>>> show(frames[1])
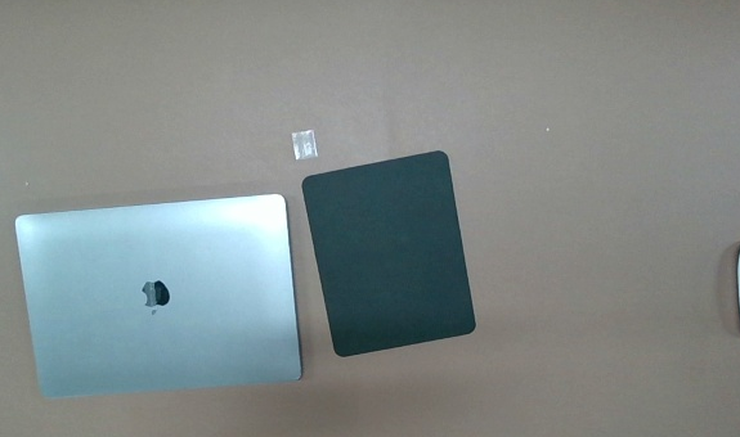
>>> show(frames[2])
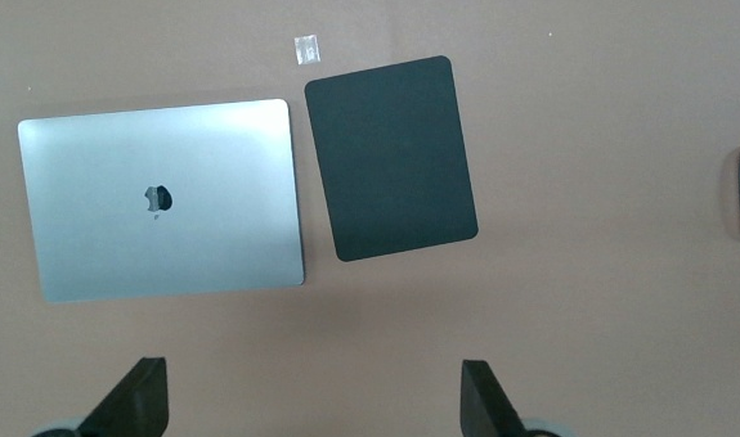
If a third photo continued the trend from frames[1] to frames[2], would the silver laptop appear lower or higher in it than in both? higher
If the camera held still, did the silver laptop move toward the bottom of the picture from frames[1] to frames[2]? no
